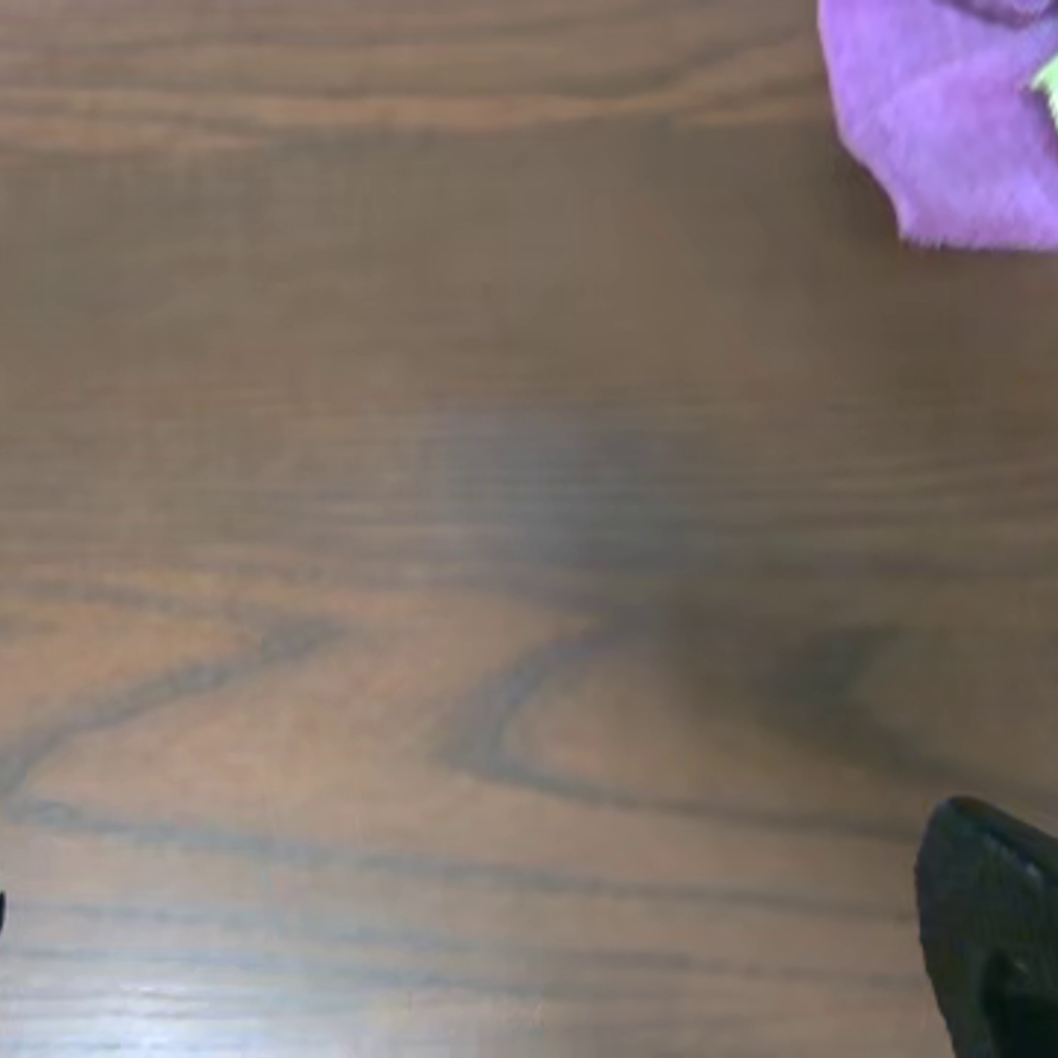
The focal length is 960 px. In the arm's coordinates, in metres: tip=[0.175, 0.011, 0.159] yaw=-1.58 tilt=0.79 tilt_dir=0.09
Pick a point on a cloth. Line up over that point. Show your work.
Cloth: pixel (941, 116)
Spot straight below the gripper: (505, 879)
Gap right in the picture ≈ 0.143 m
Gap up in the picture ≈ 0.230 m
Picture right, in the arm's axes = (cos(yaw), sin(yaw)) = (cos(-1.58), sin(-1.58)) = (-0.009, -1.000)
Picture up, in the arm's axes = (-sin(yaw), cos(yaw)) = (1.000, -0.009)
Move = gap right × picture right + gap up × picture up = 0.143 × (-0.009, -1.000) + 0.230 × (1.000, -0.009) = (0.229, -0.145) m
New position = tip + move = (0.175, 0.011) + (0.229, -0.145) = (0.404, -0.134) m
Length of the move = √(0.229² + (-0.145)²) = 0.271 m
Lined up to begin with (within 0.02 m)? 0.271 ≥ 0.02, so no
